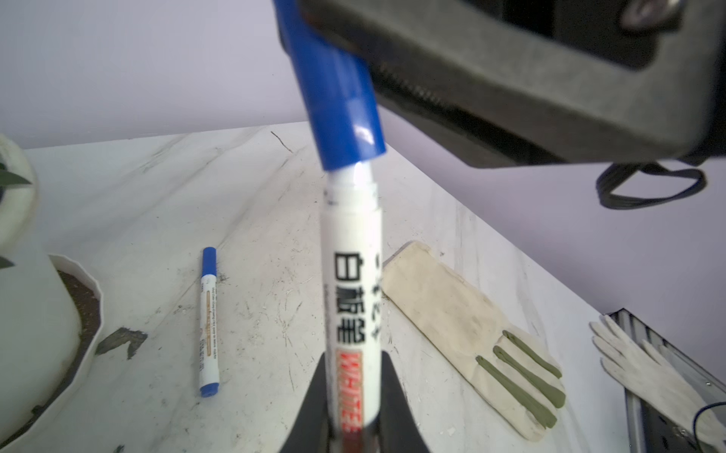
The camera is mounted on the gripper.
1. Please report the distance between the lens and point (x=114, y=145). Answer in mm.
Approximately 347 millimetres.
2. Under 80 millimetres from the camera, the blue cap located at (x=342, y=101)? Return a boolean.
True
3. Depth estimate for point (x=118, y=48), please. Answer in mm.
Around 318 millimetres.
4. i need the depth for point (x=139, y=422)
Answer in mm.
I'd say 184 millimetres.
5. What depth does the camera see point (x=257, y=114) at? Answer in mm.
Somewhere near 510 millimetres.
